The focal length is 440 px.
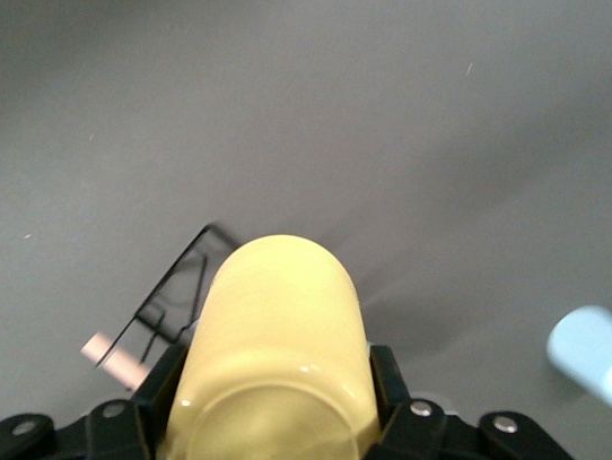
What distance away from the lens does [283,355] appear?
0.12 metres

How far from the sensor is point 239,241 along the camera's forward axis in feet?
1.50

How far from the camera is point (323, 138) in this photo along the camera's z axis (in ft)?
1.43

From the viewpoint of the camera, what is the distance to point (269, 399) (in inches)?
4.65

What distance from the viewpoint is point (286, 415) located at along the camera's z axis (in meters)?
0.12

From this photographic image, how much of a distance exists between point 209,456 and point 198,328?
0.04 metres

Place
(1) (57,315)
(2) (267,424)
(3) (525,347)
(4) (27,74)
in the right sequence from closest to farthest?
1. (2) (267,424)
2. (4) (27,74)
3. (1) (57,315)
4. (3) (525,347)

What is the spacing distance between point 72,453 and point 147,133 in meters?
0.37

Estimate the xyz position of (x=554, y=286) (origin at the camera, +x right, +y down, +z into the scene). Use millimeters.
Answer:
(273, 62, 483)

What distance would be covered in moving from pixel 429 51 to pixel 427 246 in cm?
19.7

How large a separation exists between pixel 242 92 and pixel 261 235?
14.5cm

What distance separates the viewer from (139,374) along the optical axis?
29.6cm

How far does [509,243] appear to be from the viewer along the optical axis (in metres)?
0.47

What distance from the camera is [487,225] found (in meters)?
0.46

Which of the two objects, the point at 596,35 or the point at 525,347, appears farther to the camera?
the point at 525,347

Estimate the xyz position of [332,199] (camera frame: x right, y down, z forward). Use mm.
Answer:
(27, -31, 450)

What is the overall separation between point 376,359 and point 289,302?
0.111ft

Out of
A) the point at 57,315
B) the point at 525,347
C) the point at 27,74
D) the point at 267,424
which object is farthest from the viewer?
the point at 525,347

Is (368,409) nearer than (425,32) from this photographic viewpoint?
Yes

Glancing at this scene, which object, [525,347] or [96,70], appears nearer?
[96,70]

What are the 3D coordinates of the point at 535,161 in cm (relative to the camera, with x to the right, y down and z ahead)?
(23.6, -7.1, 44.8)

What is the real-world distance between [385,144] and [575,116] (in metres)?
0.19

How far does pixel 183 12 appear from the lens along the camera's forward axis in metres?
0.40
